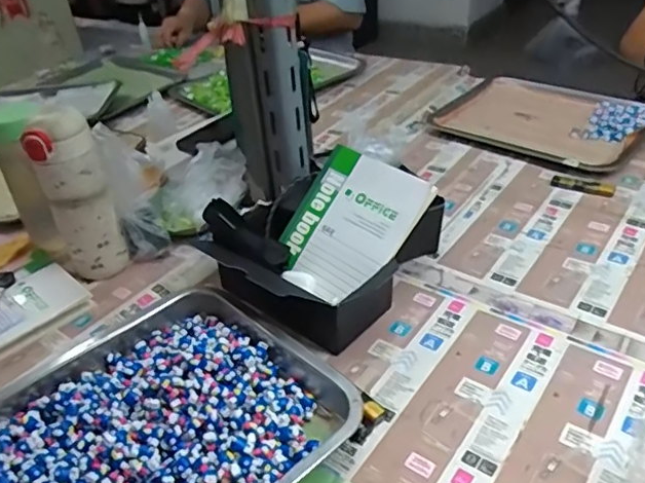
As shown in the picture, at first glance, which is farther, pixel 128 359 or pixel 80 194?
pixel 80 194

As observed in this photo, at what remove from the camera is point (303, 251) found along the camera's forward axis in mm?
673

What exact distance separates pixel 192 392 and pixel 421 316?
262 mm

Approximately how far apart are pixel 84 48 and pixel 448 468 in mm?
1749

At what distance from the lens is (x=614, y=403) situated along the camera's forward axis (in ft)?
1.744

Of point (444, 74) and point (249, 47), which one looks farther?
point (444, 74)

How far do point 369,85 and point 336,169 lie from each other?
567mm

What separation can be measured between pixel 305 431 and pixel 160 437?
12.6 cm

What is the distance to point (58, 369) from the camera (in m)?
0.553

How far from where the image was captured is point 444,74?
1190mm

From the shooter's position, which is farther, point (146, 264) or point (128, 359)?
point (146, 264)

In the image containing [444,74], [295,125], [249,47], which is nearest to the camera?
[249,47]

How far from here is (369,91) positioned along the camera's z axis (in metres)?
1.166

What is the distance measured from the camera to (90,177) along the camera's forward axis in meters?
0.649

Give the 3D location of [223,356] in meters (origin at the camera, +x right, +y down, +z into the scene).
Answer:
(-0.096, 0.111, 0.554)

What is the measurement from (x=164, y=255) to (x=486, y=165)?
0.501m

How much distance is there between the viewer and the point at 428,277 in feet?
2.280

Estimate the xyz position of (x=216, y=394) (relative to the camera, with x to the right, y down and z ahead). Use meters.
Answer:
(-0.095, 0.135, 0.508)

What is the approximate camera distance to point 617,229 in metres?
0.752

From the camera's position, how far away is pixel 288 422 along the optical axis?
50.8 centimetres

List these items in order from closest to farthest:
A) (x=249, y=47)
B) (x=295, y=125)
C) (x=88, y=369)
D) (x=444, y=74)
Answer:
(x=88, y=369)
(x=249, y=47)
(x=295, y=125)
(x=444, y=74)

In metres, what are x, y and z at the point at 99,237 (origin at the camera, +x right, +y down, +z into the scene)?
(-0.268, -0.004, 0.681)

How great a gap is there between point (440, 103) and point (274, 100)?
1.638 feet
